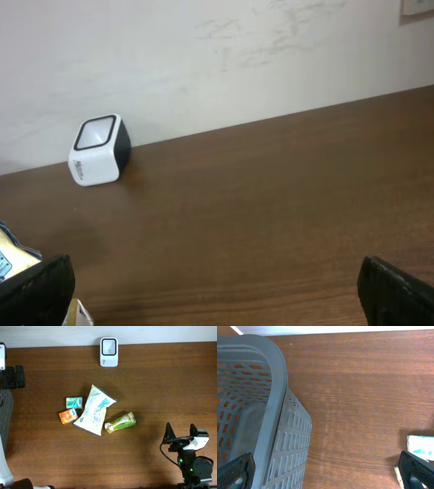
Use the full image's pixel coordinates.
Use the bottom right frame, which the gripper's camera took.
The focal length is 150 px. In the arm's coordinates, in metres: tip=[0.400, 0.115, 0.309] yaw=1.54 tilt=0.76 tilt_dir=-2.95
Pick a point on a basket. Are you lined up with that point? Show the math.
Basket: at (275, 385)
Where the gripper would land if lowered straight down: (351, 452)
Offset right in the image ≈ -0.064 m
Offset up in the image ≈ 0.073 m
Image right, in the arm's axes = (cos(yaw), sin(yaw)) = (cos(1.54), sin(1.54)) = (0.031, 1.000)
Image up, in the arm's axes = (-sin(yaw), cos(yaw)) = (-1.000, 0.031)
Move = offset right · image right + offset up · image up = -0.064 · (0.031, 1.000) + 0.073 · (-1.000, 0.031) = (-0.075, -0.062) m
Goal = tip + move = (0.400, 0.115) + (-0.075, -0.062) = (0.325, 0.053) m
Distance to move = √((-0.075)² + (-0.062)²) = 0.097 m
Lined up (within 0.02 m)? 0.097 ≥ 0.02, so no
